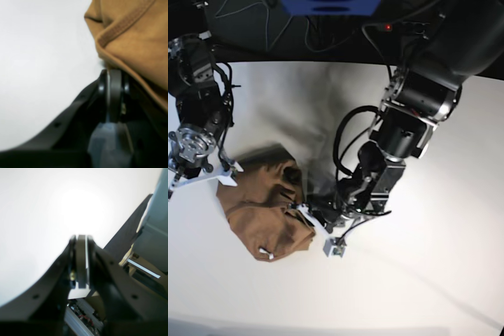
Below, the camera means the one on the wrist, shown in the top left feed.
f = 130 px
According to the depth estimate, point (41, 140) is 5.7 centimetres from the camera.
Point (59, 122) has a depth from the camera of 6.7 centimetres.
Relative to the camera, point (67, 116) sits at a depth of 7.0 centimetres.
